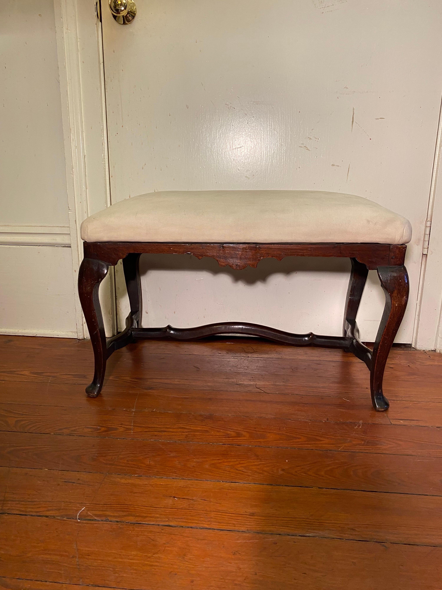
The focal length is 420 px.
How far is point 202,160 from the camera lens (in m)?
1.48

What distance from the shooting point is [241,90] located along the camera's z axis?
4.64 feet

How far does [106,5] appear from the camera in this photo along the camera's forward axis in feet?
4.58

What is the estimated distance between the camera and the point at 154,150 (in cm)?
148

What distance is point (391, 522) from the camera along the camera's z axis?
73 cm

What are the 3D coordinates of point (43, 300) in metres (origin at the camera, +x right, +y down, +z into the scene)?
(-0.69, 0.02, 1.65)

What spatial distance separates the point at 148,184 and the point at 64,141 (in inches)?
12.8

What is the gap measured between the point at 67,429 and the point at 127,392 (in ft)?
0.70

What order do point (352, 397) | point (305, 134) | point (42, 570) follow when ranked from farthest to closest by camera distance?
point (305, 134) → point (352, 397) → point (42, 570)

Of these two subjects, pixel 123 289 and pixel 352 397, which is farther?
pixel 123 289

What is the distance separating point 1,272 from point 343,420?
4.46 ft

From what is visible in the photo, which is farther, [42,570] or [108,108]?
[108,108]

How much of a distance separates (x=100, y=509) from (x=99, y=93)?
4.26ft

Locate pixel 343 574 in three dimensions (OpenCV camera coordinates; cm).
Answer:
(18, 42, 63)

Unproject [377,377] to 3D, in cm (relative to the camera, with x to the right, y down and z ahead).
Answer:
(41, 22, 110)

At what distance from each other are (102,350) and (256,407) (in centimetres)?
44

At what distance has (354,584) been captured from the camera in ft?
2.02

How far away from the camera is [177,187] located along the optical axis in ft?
4.94

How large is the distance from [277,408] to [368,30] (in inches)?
47.5

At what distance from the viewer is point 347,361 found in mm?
1430

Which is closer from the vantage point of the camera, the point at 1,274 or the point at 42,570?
the point at 42,570

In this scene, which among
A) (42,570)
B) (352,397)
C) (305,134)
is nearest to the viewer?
(42,570)

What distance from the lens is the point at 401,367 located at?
1394 millimetres
